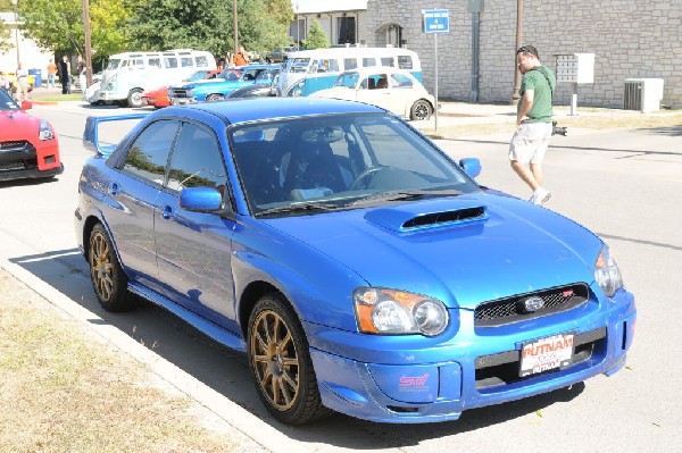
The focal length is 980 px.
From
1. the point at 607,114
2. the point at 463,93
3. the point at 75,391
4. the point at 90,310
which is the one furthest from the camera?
the point at 463,93

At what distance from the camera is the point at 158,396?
4.98 m

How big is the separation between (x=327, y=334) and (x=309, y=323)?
0.44 ft

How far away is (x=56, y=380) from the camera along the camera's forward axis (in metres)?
5.30

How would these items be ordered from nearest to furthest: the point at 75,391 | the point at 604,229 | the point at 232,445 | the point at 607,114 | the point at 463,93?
the point at 232,445, the point at 75,391, the point at 604,229, the point at 607,114, the point at 463,93

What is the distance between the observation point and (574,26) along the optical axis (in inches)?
1271

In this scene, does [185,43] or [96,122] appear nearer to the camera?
[96,122]

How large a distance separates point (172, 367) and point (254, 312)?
71 cm

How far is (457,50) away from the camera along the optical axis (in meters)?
37.2

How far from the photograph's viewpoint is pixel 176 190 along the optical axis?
6.08m

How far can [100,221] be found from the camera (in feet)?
23.6

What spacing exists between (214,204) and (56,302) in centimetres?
229

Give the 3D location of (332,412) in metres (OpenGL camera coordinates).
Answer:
(-0.04, -0.90, -4.77)

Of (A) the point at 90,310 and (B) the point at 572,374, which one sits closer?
(B) the point at 572,374

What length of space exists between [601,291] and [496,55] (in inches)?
1244

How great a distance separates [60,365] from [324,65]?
78.2 ft

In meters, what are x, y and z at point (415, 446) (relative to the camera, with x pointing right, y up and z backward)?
(0.35, -1.04, -4.65)

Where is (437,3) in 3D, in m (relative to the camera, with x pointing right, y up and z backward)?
(3.74, 8.67, -38.22)

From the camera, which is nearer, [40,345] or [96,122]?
[40,345]

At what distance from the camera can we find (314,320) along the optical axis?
4.50 metres

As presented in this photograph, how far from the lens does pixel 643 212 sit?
36.4ft

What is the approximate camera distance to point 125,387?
515 centimetres

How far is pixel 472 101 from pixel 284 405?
3189cm
